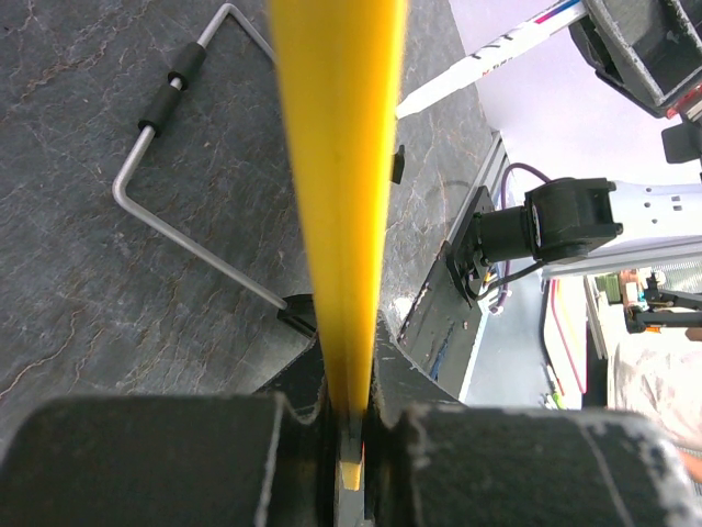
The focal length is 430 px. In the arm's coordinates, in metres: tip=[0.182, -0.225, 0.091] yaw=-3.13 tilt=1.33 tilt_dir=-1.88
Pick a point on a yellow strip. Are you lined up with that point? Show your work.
Yellow strip: pixel (337, 46)
Where the gripper would land if lowered straight down: (197, 342)
Gap right in the picture ≈ -0.095 m (as if seen from straight overhead; perspective puts the point's pixel right of the landing spot)
Gap up in the picture ≈ 0.001 m
Picture right, in the arm's axes = (cos(yaw), sin(yaw)) = (cos(-3.13), sin(-3.13)) = (-1.000, -0.012)
Picture up, in the arm's axes = (-sin(yaw), cos(yaw)) = (0.012, -1.000)
Move = gap right × picture right + gap up × picture up = -0.095 × (-1.000, -0.012) + 0.001 × (0.012, -1.000) = (0.095, 0.000) m
Goal = tip + move = (0.182, -0.225) + (0.095, 0.000) = (0.277, -0.225) m
Length of the move = √(0.095² + 0.000²) = 0.095 m
Lined up (within 0.02 m)? 0.095 ≥ 0.02, so no
